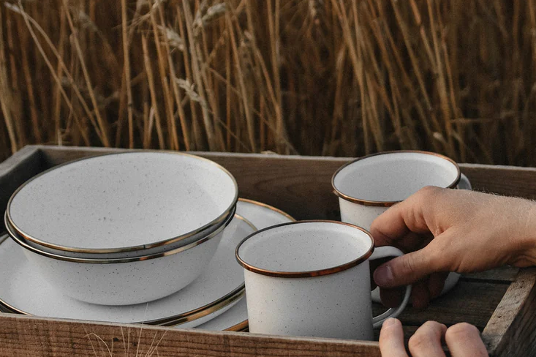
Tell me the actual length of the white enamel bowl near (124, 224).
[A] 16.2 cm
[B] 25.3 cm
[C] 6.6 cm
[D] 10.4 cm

[A]

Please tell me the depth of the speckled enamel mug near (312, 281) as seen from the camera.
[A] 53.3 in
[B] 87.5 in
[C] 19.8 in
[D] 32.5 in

[D]

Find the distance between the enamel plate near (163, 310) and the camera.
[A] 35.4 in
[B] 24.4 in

[A]

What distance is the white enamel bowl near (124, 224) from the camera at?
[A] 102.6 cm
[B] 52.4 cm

[A]

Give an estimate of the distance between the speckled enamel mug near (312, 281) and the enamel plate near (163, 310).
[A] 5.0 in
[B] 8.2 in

[A]

